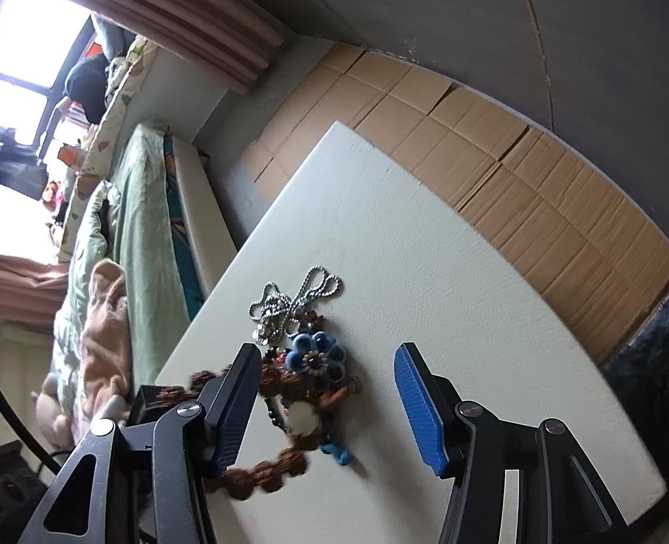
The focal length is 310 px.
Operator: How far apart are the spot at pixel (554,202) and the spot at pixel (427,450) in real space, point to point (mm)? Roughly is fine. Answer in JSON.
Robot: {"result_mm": 605}
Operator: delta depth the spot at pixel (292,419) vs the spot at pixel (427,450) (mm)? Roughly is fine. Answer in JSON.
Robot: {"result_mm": 86}
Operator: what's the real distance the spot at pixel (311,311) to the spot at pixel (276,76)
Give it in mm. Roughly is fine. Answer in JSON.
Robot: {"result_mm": 1455}
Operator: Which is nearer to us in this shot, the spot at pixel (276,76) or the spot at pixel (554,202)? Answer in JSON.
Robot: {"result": "spot at pixel (554,202)"}
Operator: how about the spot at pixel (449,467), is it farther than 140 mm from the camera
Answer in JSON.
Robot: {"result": false}
